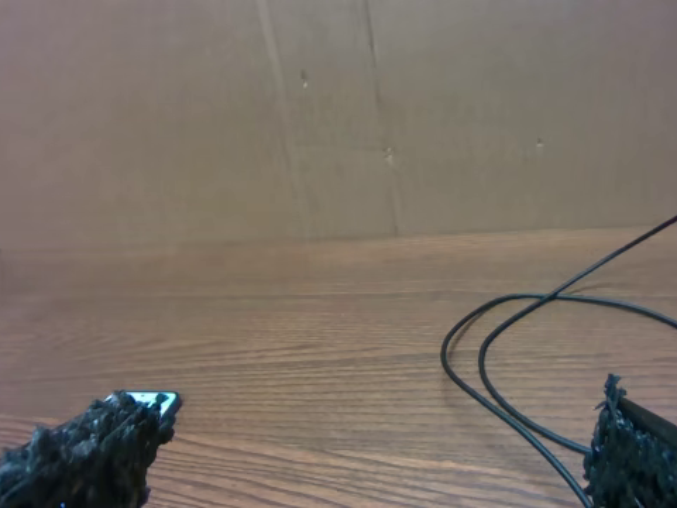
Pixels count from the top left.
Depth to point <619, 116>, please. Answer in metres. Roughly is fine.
0.50 metres.
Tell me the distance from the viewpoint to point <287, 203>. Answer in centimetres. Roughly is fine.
70 centimetres.
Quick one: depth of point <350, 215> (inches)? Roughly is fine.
26 inches.
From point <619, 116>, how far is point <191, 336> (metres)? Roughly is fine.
0.55 metres.
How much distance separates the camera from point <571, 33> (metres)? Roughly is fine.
0.48 metres.
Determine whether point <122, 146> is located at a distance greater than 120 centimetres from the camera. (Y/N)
N.
